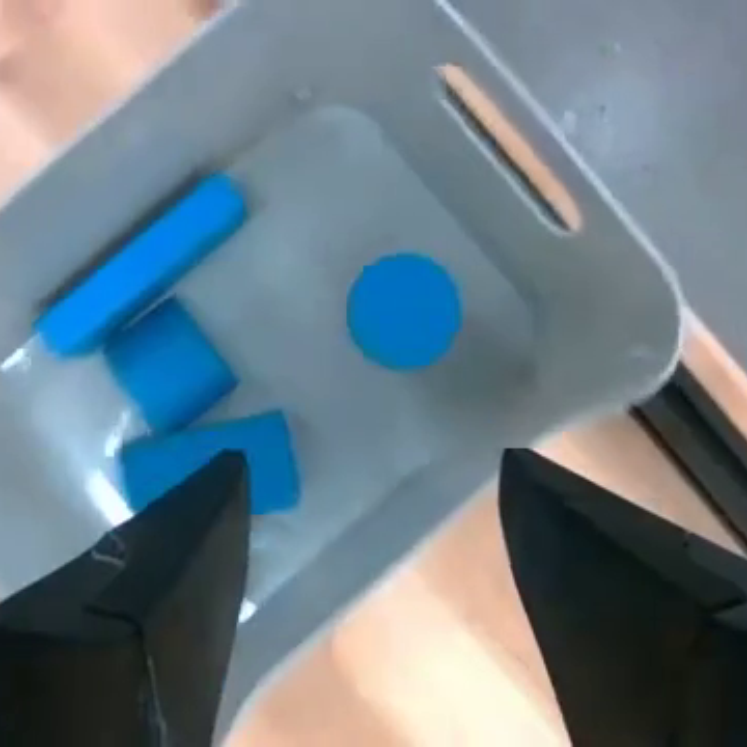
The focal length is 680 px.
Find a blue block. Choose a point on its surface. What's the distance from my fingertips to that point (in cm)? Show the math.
Where the fingertips would meet: pixel (391, 485), depth ≈ 10.9 cm
Blue block: pixel (175, 241), depth ≈ 20.5 cm
Forward = object depth − fingertip depth = 20.5 − 10.9 = 9.6 cm
Right of the fingertips ≈ -5.7 cm
Down from the fingertips ≈ -5.8 cm
Straight-line distance = √(forward² + right² + down²) = √(9.6² + (-5.7)² + (-5.8)²) = 12.6 cm
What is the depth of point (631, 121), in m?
1.10
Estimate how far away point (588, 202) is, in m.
0.17
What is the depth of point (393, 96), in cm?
20.7
